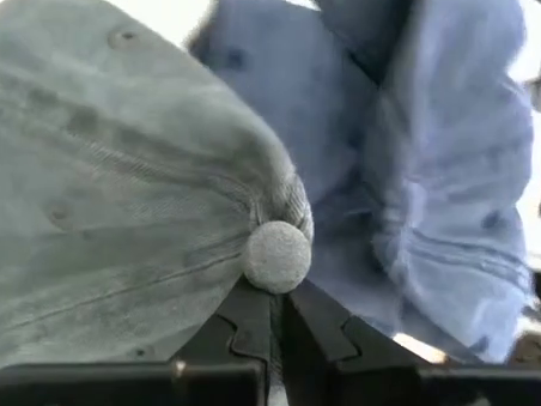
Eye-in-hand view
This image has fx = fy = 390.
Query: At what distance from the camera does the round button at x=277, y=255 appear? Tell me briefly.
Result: About 9.2 cm from the camera.
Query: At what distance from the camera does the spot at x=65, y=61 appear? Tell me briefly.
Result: About 12.5 cm from the camera.
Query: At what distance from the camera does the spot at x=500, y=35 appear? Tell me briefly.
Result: About 15.3 cm from the camera.
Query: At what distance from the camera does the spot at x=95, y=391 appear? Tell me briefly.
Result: About 3.4 cm from the camera.
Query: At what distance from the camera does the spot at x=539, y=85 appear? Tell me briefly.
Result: About 181.4 cm from the camera.
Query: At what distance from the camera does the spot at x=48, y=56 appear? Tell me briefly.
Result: About 12.5 cm from the camera.
